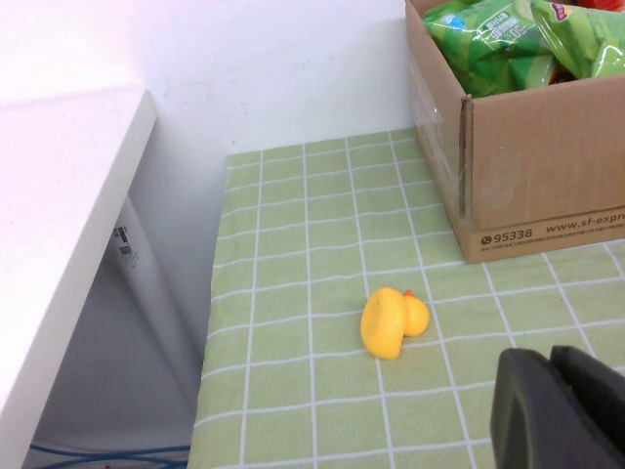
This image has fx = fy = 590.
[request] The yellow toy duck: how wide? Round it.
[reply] 0.05 m wide.
